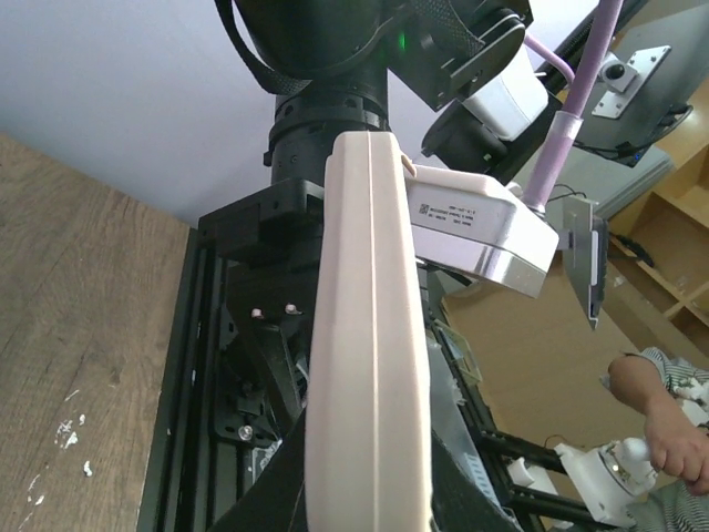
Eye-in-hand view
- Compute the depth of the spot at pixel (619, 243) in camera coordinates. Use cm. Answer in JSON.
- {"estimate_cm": 360.8}
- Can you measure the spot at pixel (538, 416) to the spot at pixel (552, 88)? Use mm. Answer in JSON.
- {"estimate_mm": 2695}
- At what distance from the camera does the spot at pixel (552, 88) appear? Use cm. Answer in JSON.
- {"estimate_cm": 69.7}
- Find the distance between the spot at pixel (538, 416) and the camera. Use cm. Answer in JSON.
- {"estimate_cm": 289.5}
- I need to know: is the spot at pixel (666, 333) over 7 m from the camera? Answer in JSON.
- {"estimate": false}
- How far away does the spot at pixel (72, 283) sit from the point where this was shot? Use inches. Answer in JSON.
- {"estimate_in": 18.0}
